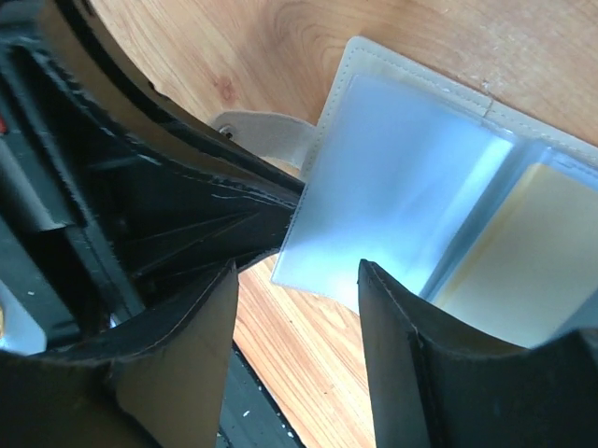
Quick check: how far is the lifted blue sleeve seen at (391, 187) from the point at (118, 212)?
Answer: 9.3 cm
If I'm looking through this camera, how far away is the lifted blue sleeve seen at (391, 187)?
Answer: 14.6 cm
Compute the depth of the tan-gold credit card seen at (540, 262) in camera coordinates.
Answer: 12.8 cm
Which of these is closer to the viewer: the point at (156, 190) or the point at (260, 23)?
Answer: the point at (156, 190)
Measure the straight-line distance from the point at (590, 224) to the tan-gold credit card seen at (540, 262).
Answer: 1.8 cm
